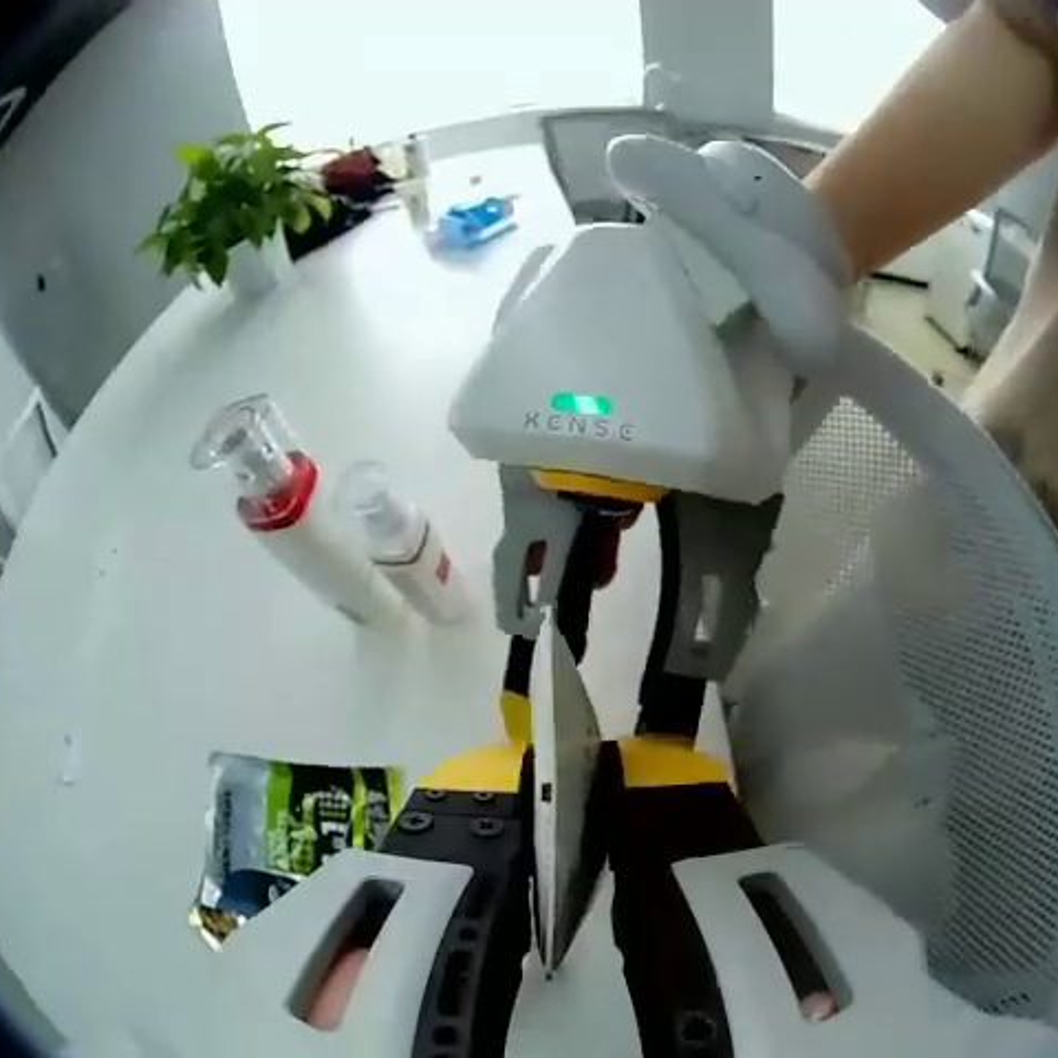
the small bottle at <404, 545> width, estimated (centimetres) = 3.1
the green packet at <281, 816> range from camera (centimetres) = 21.4
the potted plant at <228, 221> distance to camera (centimetres) = 50.5
